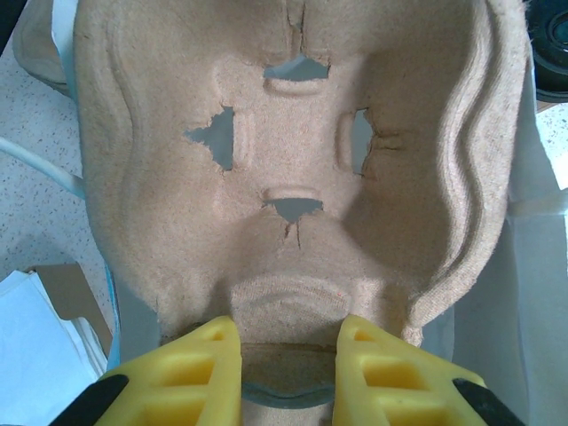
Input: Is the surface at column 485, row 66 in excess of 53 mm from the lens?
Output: Yes.
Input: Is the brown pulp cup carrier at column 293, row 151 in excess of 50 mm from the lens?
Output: Yes.
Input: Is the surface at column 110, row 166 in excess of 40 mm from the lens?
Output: Yes.
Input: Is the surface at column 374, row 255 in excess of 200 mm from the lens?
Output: No.
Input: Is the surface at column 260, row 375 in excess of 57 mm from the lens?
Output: Yes.
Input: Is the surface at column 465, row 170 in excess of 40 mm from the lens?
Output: Yes.
